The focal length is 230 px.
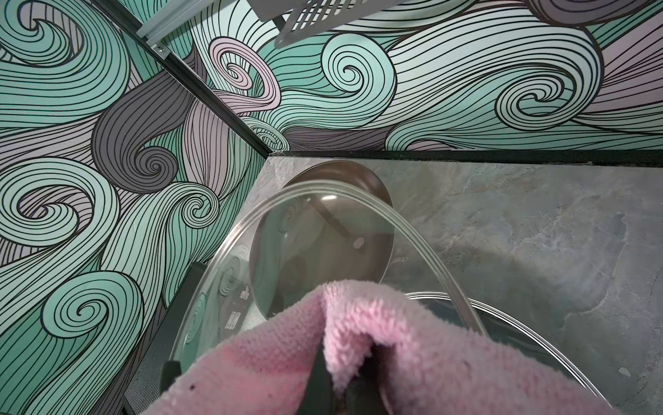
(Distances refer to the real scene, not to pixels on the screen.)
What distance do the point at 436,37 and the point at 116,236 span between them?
74.7cm

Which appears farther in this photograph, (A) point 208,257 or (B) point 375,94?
(A) point 208,257

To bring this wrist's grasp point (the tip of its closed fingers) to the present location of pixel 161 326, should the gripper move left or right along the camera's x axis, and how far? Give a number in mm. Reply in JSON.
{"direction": "left", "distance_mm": 419}

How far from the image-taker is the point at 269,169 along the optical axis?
0.738m

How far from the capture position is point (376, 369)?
69 millimetres

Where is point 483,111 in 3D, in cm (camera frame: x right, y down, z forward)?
(24.6, -14.7, 39.3)

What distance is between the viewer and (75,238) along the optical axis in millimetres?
488

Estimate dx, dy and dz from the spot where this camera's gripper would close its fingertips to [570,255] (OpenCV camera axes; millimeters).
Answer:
(316, 13, 221)

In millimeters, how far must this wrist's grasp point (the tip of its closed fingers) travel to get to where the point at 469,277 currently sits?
335

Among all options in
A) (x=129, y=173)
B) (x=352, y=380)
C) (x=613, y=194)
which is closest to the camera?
(x=352, y=380)

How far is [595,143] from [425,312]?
0.478m

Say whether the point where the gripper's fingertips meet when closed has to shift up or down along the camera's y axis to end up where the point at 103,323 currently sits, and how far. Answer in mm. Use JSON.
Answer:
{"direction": "down", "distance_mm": 202}

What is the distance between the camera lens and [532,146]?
1.313 ft

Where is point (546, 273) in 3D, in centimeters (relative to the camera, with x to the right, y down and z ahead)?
(28.6, 8.7, 31.9)

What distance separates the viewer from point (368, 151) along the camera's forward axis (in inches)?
23.35

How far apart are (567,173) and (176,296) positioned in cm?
82.5

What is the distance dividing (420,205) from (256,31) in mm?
438

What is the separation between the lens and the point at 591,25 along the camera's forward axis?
0.841ft

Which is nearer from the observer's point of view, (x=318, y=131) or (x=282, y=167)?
(x=318, y=131)

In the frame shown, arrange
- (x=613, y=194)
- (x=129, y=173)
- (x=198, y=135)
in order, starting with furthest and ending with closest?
(x=198, y=135), (x=129, y=173), (x=613, y=194)

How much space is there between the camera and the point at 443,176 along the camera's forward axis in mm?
454

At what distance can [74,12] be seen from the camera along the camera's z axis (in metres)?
0.455

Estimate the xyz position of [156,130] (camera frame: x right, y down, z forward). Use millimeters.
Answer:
(-455, -174, 582)

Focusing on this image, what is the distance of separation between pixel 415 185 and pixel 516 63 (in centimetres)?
22.8

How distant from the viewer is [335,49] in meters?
0.408

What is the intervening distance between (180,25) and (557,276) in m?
0.772
